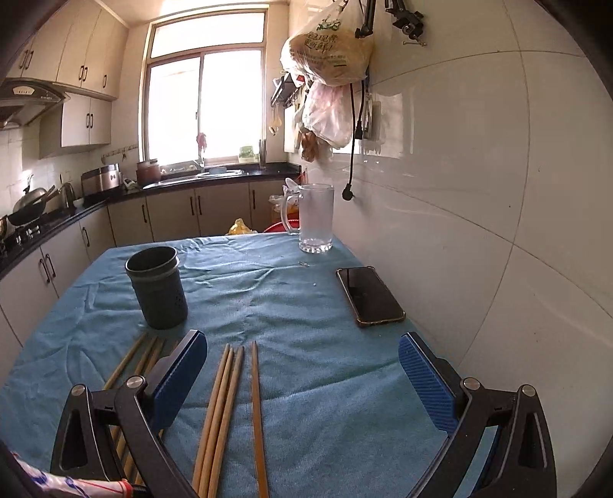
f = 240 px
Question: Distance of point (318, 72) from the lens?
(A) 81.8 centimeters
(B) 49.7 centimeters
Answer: B

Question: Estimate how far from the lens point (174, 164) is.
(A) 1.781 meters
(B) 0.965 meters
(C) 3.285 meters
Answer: A

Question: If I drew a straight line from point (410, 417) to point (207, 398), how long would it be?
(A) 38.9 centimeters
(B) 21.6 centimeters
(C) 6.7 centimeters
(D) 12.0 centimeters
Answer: B

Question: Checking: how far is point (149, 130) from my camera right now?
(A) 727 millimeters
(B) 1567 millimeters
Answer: B

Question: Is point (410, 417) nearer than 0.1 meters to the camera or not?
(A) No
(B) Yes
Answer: A

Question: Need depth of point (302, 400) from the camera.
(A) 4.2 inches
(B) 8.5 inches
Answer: B

